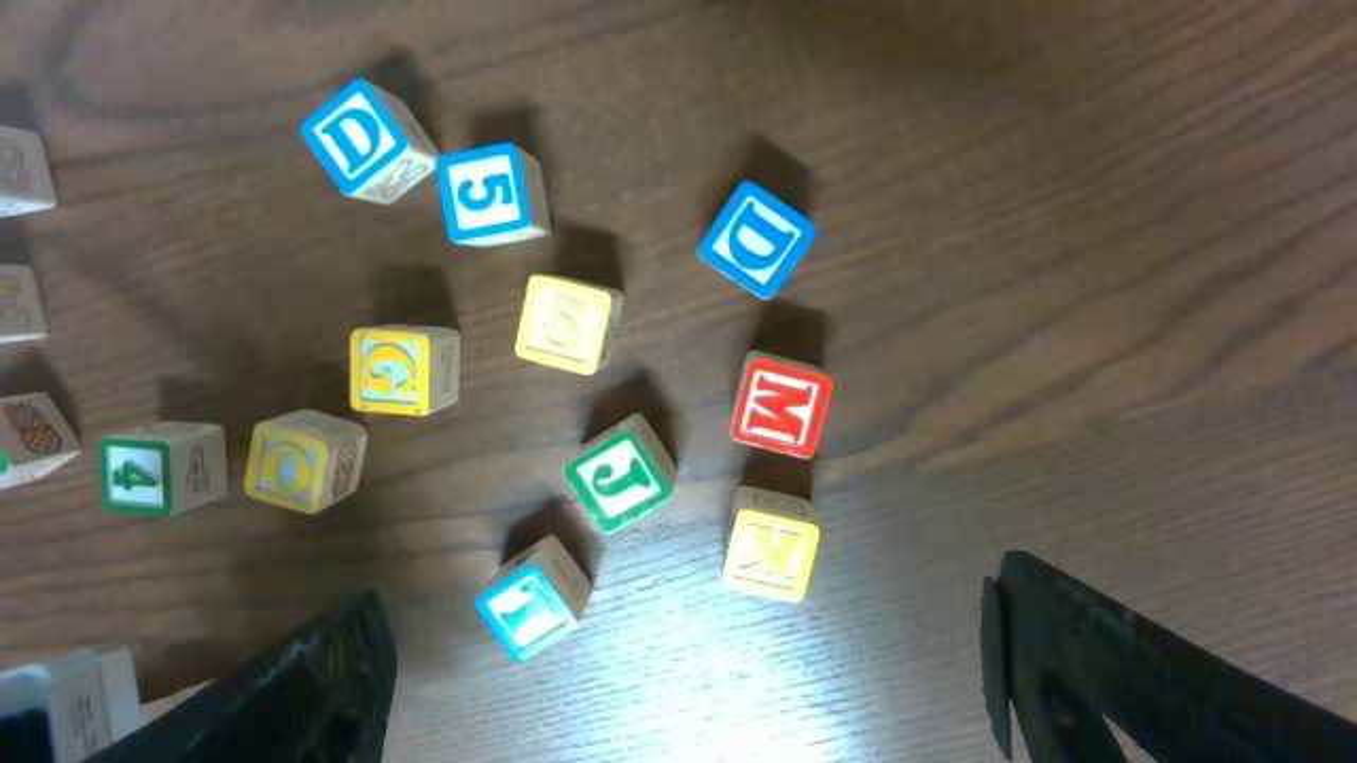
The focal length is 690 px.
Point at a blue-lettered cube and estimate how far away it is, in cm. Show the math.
Pixel: (760, 234)
Opposite edges: (731, 280), (782, 204)
Apparent size = √((782 - 731)² + (280 - 204)²) = 92 px
True size ≈ 3.0 cm
Depth = focal length × true size / apparent size = 690 × 3.0 / 92 = 22.5 cm
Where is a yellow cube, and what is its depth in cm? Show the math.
Pixel: (573, 310)
Opposite edges: (521, 314), (612, 335)
Apparent size = √((612 - 521)² + (335 - 314)²) = 93 px
True size ≈ 3.3 cm
Depth = focal length × true size / apparent size = 690 × 3.3 / 93 = 24.5 cm
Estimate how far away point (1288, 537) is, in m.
0.261
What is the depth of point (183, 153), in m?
0.278
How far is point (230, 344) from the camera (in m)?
0.286
